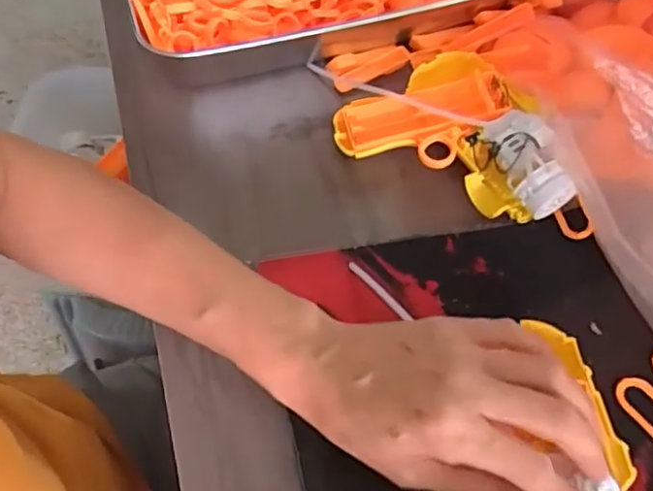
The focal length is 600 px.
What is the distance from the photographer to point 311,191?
42.9cm

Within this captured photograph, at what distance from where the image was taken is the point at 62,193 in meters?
0.30

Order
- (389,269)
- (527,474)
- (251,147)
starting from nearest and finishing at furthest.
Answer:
(527,474)
(389,269)
(251,147)

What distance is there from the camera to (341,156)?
43.1cm

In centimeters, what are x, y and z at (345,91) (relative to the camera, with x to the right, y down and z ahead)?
(1.4, -11.8, 45.5)

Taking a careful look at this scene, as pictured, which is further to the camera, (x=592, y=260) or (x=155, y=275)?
(x=592, y=260)

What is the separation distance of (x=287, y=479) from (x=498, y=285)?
175mm

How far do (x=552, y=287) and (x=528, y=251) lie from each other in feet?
0.09

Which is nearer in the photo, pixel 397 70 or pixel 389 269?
pixel 389 269

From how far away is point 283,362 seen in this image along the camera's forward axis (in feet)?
1.02

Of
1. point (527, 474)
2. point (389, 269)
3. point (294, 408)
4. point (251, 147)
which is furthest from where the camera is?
point (251, 147)

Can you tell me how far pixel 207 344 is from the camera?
32.0 centimetres

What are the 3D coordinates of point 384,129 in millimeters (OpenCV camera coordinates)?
(40, -82, 423)

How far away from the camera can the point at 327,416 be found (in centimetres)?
30.7

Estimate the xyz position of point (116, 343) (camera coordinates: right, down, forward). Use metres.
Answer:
(-0.240, 0.111, 0.676)

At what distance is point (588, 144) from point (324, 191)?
0.583ft

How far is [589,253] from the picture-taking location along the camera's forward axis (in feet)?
1.33

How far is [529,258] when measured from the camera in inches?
15.95

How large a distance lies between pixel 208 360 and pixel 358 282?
4.34 inches

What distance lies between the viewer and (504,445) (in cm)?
27.2

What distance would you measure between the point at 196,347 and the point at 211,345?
1.5 cm

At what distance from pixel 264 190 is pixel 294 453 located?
7.20 inches

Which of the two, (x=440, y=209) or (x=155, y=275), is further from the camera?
(x=440, y=209)
